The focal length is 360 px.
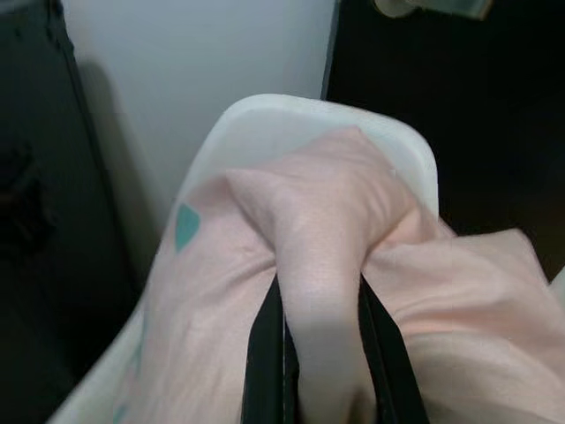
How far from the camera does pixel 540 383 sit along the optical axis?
9.6cm

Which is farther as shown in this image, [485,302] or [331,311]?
[485,302]

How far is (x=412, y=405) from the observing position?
63mm

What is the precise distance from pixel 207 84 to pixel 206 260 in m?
0.454

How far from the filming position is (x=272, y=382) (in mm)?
65

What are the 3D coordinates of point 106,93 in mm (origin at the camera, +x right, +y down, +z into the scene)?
(-269, -175, 543)

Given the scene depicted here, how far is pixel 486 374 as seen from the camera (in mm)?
95

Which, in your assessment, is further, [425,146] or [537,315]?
[425,146]

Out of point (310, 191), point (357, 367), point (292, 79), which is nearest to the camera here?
point (357, 367)

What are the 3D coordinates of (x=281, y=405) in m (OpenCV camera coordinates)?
(0.000, 0.035, 0.062)

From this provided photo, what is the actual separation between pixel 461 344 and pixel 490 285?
2.7 cm

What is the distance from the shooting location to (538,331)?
4.59 inches

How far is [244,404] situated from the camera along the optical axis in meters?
0.063

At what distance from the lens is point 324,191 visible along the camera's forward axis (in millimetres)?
106

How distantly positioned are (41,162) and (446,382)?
1.422 feet

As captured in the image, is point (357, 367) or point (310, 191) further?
point (310, 191)

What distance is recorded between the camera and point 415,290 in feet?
0.380

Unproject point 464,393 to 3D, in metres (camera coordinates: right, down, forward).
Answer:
(0.046, 0.047, 0.090)

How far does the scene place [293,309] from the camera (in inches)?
2.82

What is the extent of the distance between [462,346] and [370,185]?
2.38 inches

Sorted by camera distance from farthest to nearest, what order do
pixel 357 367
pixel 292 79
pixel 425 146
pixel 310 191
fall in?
1. pixel 292 79
2. pixel 425 146
3. pixel 310 191
4. pixel 357 367

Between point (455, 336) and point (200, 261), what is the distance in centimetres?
9.2
